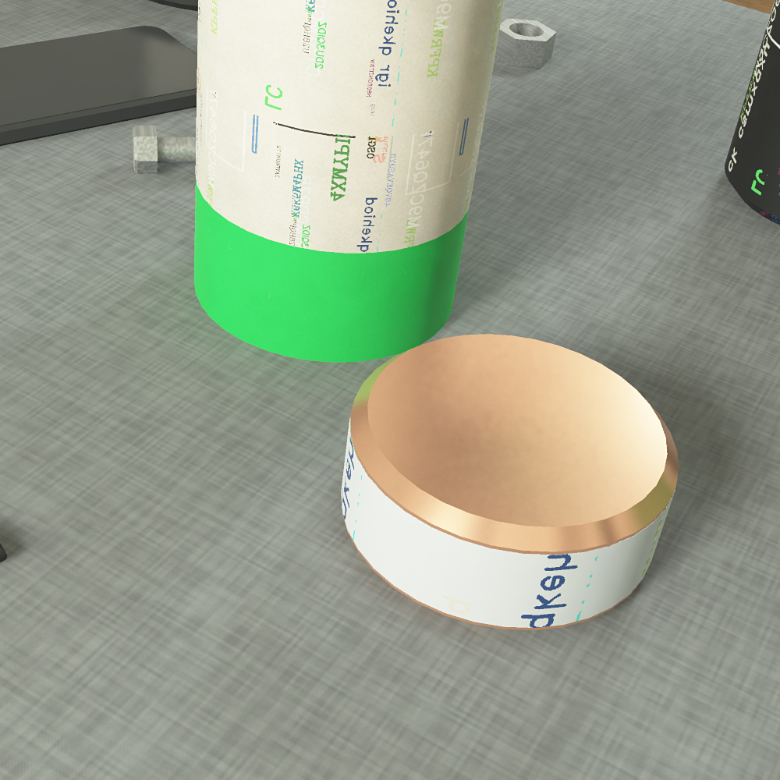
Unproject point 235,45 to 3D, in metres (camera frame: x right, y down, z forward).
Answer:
(-0.042, -0.094, 0.336)

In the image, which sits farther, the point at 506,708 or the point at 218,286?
the point at 218,286

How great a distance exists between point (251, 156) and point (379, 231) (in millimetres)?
42

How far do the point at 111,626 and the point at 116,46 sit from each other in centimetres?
32.4

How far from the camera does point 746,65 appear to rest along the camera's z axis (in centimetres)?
62.4

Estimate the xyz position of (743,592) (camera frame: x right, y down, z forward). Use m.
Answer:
(0.093, 0.053, 0.325)

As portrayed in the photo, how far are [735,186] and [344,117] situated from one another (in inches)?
8.77

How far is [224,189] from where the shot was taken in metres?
0.365

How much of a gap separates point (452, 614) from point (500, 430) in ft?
0.156

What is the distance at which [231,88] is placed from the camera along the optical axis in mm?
344

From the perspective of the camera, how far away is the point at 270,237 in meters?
0.362

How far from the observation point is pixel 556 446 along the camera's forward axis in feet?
1.015

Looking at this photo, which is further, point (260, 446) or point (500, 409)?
point (260, 446)

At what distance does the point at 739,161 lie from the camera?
0.495m

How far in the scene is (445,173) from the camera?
1.183 ft

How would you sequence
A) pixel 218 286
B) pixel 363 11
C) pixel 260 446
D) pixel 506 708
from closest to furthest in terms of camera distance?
pixel 506 708, pixel 363 11, pixel 260 446, pixel 218 286

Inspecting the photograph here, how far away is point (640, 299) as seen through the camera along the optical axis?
17.14 inches
